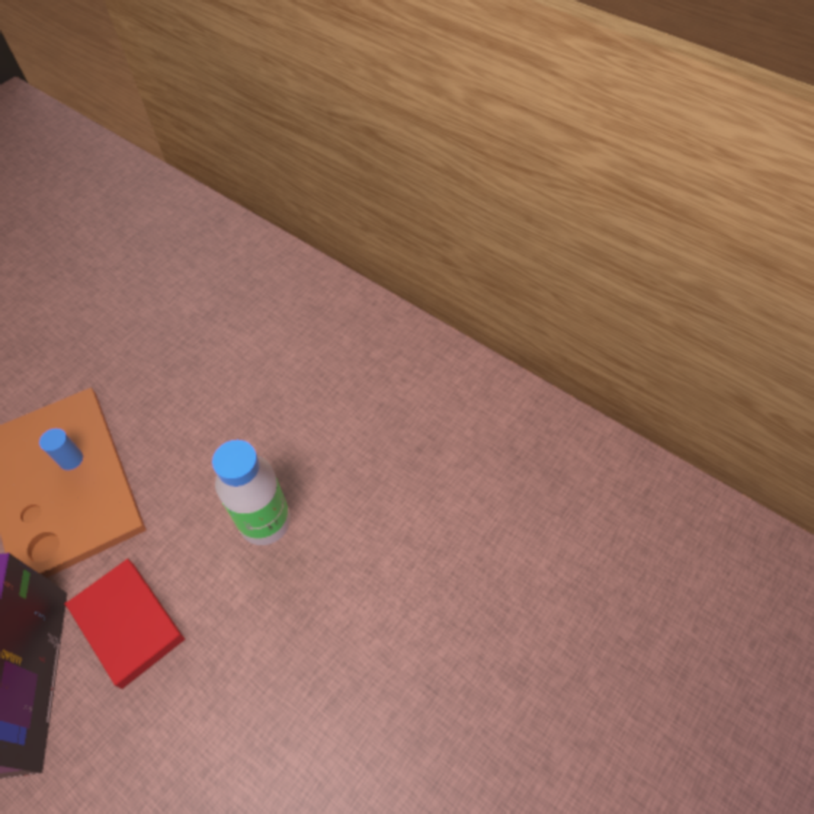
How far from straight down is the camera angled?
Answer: 32 degrees
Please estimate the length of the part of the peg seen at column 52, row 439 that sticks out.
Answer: 3.5 cm
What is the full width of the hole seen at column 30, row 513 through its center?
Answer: 1.7 cm
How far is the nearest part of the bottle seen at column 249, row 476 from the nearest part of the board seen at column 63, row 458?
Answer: 7.5 cm
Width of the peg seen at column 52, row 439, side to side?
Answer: 2.1 cm
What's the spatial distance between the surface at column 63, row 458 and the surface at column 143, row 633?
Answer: 16.5 cm
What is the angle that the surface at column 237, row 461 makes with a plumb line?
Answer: 90 degrees
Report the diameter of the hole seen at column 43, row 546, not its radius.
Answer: 2.5 cm
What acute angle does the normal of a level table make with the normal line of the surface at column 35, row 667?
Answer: 90 degrees
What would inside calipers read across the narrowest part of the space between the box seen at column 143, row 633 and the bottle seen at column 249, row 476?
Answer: 7.8 cm
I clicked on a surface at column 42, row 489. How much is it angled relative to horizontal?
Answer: 0 degrees
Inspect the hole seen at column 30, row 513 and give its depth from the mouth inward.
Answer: 0.5 cm
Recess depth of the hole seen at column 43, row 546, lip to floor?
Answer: 0.9 cm
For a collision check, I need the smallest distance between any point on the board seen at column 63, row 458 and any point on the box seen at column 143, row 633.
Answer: 2.4 cm
